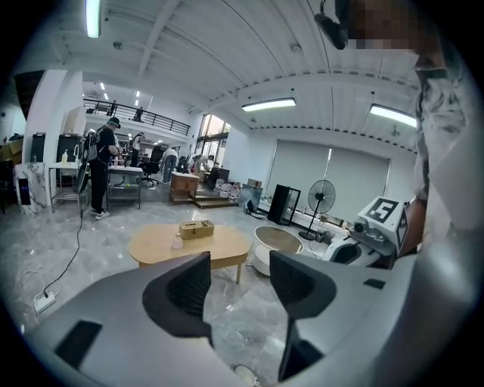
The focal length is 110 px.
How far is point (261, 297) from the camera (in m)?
0.928
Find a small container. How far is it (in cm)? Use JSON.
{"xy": [177, 242], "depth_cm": 76.9}
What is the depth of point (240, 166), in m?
4.816
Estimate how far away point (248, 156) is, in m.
4.612
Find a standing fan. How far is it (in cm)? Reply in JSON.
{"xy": [321, 197], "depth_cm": 250.5}
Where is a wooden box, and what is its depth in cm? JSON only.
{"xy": [196, 228], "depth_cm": 93.5}
